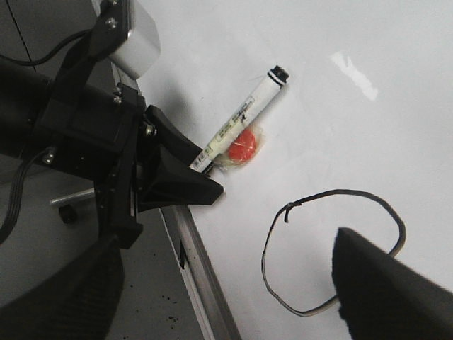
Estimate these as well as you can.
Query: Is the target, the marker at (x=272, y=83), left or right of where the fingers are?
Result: right
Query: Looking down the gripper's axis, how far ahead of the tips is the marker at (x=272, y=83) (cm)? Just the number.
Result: 15.8
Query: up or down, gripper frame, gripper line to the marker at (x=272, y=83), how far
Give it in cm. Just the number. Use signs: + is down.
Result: -3.6
